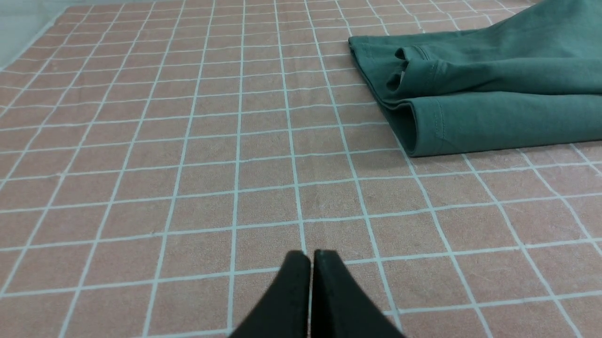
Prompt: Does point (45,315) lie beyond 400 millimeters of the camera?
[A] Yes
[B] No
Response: B

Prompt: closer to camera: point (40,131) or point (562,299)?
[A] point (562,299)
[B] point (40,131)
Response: A

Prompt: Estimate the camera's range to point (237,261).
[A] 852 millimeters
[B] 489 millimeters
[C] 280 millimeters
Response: C

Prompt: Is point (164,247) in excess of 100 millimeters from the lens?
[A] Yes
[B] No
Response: A

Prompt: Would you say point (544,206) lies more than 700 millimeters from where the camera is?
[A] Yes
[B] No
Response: B

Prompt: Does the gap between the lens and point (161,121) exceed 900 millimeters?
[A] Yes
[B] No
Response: B

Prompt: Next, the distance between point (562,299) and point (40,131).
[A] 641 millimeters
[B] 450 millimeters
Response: B

